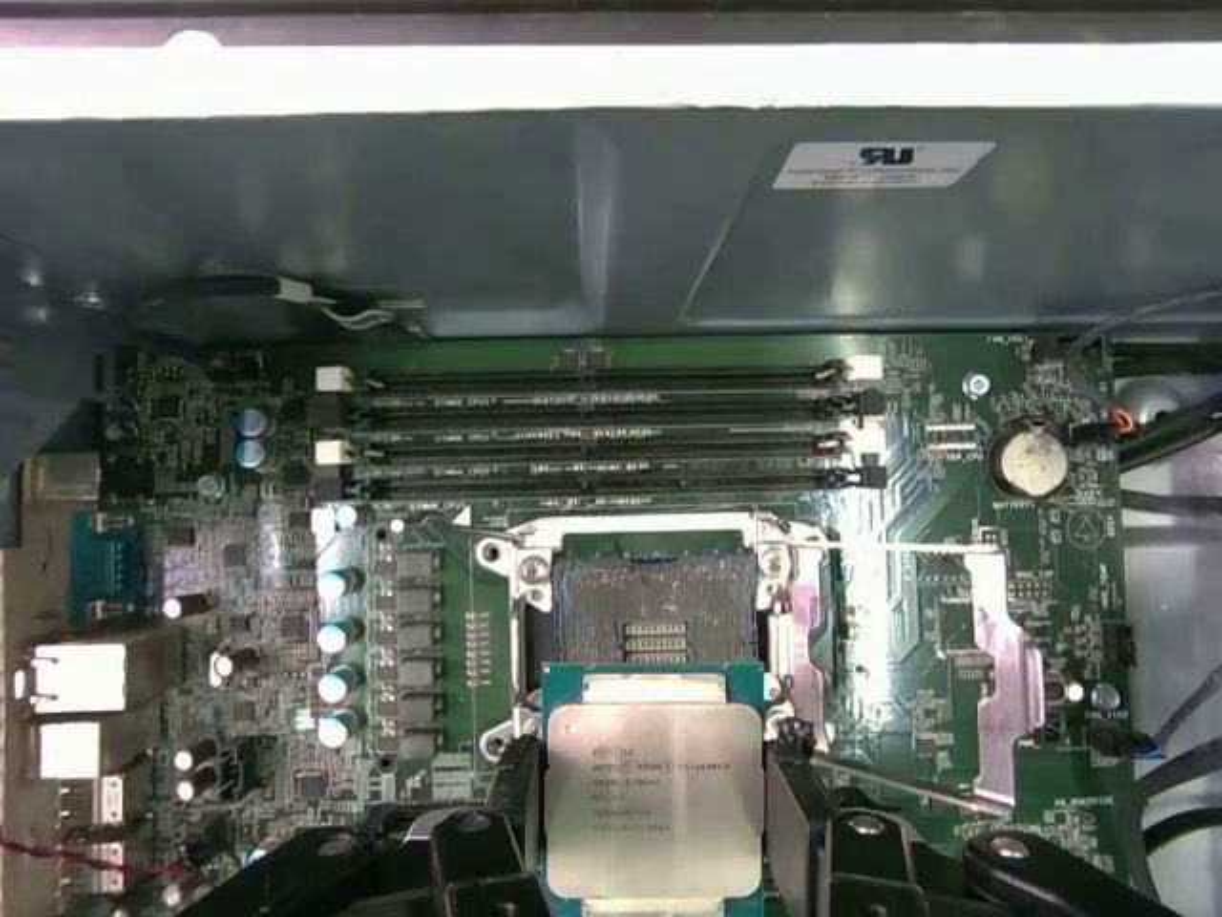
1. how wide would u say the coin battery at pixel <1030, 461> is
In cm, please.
I'd put it at 2.4 cm.
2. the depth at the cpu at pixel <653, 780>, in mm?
Maybe 149 mm.
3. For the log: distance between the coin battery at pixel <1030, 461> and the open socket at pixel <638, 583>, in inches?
Straight line: 4.8 in.
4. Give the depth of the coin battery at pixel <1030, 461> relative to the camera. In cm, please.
I'd say 22.3 cm.
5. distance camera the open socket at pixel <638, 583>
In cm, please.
Close to 22.1 cm.
